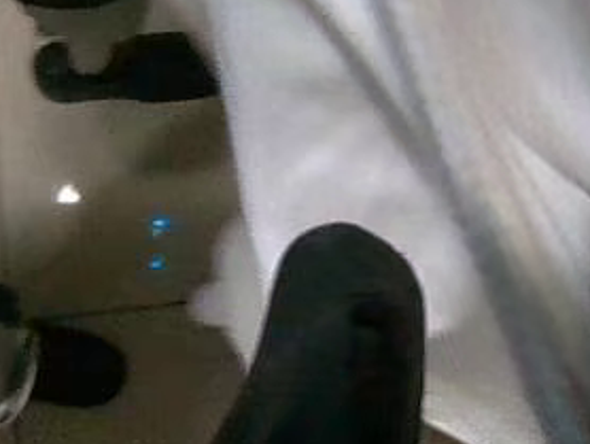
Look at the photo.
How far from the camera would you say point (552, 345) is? About 3 inches
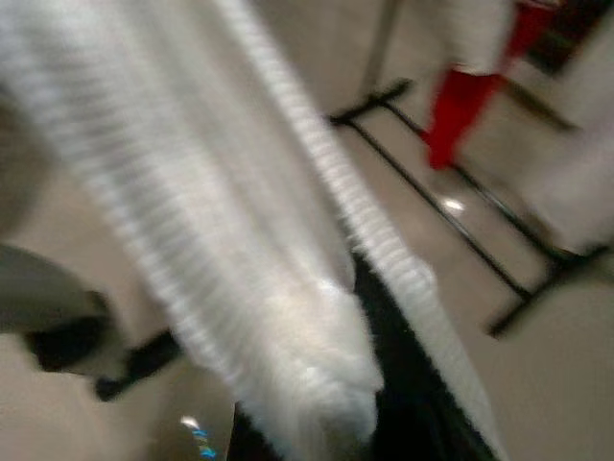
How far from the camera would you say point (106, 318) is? About 19 inches
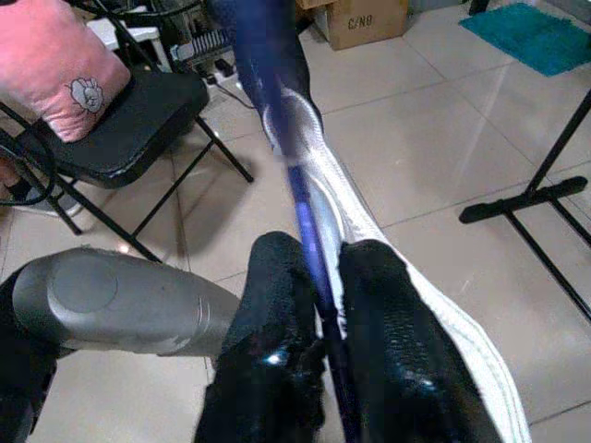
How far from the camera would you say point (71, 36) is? About 31 inches
